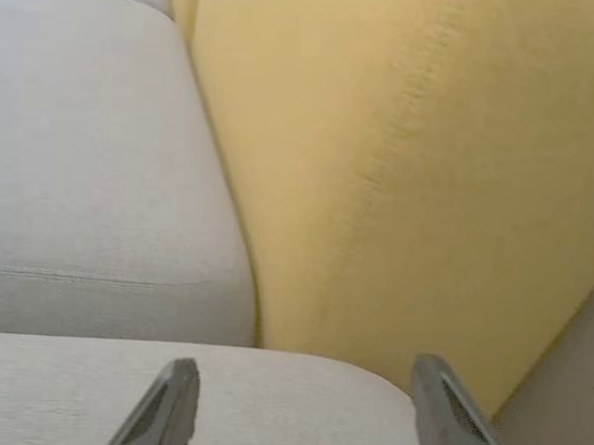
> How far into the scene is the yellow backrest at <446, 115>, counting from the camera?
39.8 cm
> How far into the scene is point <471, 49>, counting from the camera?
38.6 cm
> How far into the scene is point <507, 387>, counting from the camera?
58.0 cm
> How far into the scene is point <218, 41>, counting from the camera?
101.9 cm
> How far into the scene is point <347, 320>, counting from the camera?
47.4 cm
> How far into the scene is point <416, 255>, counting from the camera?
44.2 cm
